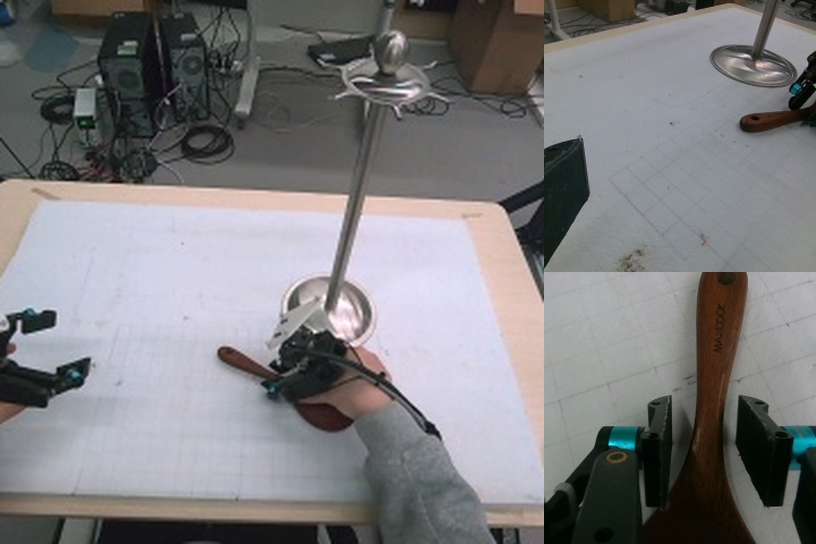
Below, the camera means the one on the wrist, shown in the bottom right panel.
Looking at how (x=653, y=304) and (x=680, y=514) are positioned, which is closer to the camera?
(x=680, y=514)

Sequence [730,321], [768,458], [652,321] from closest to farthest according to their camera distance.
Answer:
[768,458] → [730,321] → [652,321]

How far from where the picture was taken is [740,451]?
0.091m

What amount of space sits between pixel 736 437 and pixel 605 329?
82mm

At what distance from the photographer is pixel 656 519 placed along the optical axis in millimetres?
80

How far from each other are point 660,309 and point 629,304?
0.054ft

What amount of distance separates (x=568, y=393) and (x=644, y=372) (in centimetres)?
3.7

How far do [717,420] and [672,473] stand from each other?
3.0cm

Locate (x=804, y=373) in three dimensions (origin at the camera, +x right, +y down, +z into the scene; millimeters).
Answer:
(57, -16, 114)

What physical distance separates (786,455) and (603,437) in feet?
0.167

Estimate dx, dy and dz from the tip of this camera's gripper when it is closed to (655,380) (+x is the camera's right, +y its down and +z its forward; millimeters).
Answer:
(-20, -19, 2)

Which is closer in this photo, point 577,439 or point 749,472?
point 749,472

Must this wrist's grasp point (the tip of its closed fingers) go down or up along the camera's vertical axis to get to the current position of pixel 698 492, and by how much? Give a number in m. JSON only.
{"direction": "down", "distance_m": 0.022}

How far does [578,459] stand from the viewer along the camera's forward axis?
10.6 centimetres

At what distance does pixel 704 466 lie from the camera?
0.084m

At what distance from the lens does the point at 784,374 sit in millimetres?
114

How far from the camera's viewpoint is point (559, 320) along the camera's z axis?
0.125m

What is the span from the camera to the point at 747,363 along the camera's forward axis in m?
0.116

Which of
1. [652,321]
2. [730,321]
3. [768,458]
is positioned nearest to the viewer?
[768,458]

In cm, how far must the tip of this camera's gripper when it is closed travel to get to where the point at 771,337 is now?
5.4

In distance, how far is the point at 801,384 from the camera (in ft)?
0.368

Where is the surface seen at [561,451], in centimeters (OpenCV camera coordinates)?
(-5.2, 1.9, 10.7)

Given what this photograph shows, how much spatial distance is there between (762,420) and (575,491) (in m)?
0.054

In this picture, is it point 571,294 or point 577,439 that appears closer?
point 577,439

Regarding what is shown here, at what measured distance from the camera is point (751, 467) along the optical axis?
0.263ft

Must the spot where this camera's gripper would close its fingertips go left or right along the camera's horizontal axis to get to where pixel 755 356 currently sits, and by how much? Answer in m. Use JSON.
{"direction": "right", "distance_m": 0.027}

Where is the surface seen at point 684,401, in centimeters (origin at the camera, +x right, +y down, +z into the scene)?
(0.2, -0.3, 11.1)
